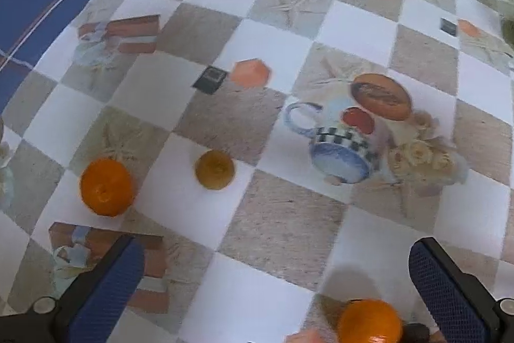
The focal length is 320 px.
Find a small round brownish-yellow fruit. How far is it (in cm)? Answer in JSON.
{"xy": [215, 171], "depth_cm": 19.2}
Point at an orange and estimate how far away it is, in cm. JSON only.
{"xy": [370, 328], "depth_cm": 14.5}
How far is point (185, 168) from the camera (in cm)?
21.3
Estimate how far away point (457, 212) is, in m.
0.204
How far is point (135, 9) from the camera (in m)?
0.278
